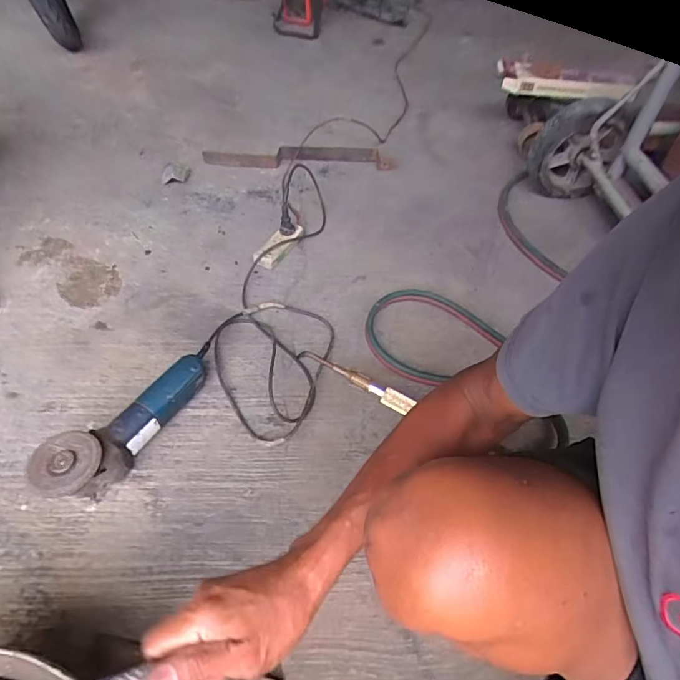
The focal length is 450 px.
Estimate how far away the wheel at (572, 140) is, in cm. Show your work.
Edge pixels: (611, 100), (540, 193)
Actual size ≈ 27.8 cm
Size in the image = √((611 - 540)² + (193 - 100)²) = 117 px
Depth = focal length × actual size / size in the image = 450 × 27.8 / 117 = 106.9 cm
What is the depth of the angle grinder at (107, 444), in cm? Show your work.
Edge pixels: (29, 483), (206, 376)
Actual size ≈ 31.5 cm
Size in the image = √((206 - 29)² + (483 - 376)²) = 207 px
Depth = focal length × actual size / size in the image = 450 × 31.5 / 207 = 68.5 cm
